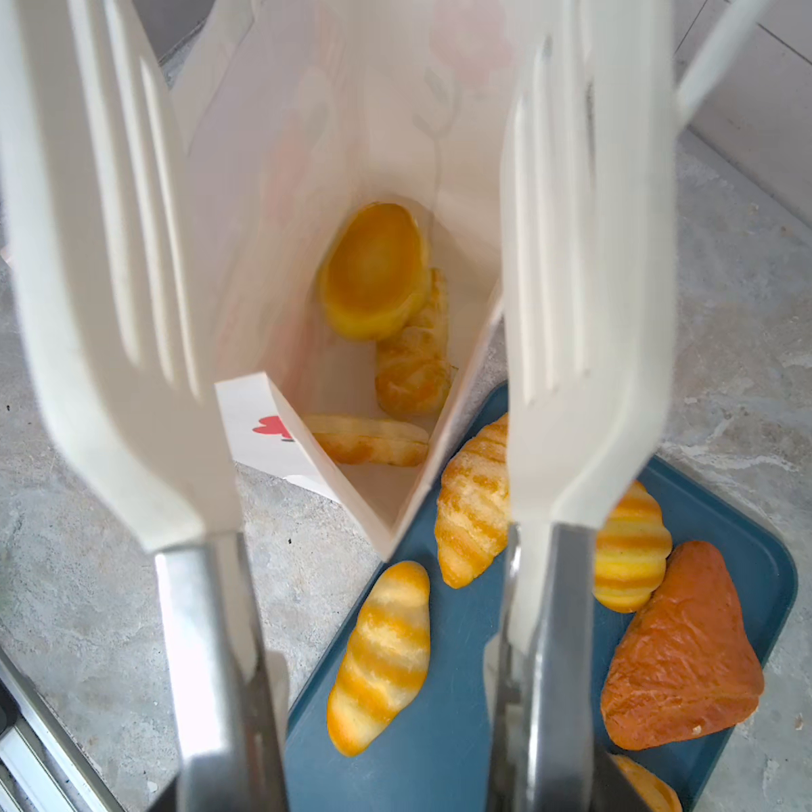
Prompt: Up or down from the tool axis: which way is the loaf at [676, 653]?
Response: down

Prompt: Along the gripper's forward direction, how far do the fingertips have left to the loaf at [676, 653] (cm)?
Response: 14.9 cm

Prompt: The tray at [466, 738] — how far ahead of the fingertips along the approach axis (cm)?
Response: 14.8 cm

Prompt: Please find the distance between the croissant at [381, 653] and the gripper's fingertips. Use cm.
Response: 24.4 cm

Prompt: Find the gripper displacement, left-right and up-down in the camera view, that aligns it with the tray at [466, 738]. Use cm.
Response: right by 6.2 cm and down by 25.4 cm

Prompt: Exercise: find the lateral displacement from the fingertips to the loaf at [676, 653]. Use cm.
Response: right by 19.7 cm

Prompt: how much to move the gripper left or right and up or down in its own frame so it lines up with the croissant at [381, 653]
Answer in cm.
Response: left by 0.2 cm and down by 18.3 cm

